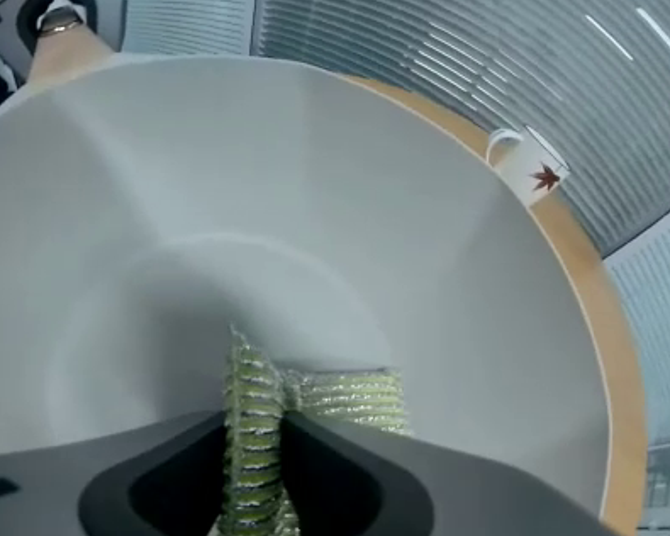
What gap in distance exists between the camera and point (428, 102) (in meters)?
0.48

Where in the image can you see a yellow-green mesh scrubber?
(336, 404)

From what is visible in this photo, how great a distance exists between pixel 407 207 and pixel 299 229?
63mm

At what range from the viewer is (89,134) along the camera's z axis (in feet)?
0.28

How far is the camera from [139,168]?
10.9 cm

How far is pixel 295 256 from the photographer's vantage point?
0.494 ft

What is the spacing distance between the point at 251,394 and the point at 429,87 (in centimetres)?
69.6

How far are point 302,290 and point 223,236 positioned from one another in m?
0.06

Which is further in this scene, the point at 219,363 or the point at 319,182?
the point at 319,182

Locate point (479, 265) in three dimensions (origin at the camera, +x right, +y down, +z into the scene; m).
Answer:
(0.081, -0.002, 0.141)

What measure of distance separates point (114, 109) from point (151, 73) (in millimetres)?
27

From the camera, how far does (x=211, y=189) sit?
13.1 cm

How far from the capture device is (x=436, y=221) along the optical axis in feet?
0.48

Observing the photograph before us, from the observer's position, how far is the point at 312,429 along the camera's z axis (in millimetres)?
81

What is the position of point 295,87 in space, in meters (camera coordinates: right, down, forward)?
(-0.016, -0.097, 0.123)

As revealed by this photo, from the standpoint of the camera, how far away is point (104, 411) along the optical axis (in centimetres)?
8.2

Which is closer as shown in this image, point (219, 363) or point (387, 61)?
point (219, 363)

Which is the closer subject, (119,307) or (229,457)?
(229,457)
